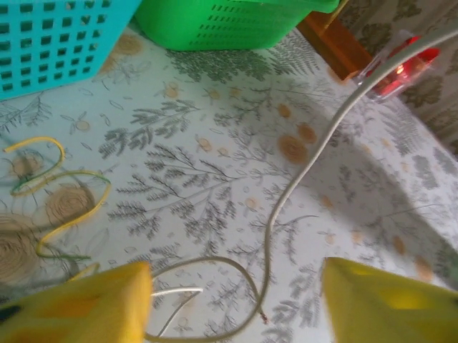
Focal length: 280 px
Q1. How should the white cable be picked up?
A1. Pinch it gently across its width and lift slowly, since it is flexible and may drag or snag.

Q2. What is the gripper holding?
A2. Nothing that can be seen.

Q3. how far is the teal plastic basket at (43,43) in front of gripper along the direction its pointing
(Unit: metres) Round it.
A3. The teal plastic basket at (43,43): 0.11 meters.

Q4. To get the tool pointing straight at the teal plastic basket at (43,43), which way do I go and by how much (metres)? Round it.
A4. The move is 0.11 meters left and 0.07 meters up.

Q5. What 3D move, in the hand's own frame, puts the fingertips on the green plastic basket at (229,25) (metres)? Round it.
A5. The green plastic basket at (229,25) is 0.00 meters left, 0.08 meters up and 0.25 meters forward.

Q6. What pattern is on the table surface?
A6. It has grey leafy sprigs and round brownish-orange spots on a pale background.

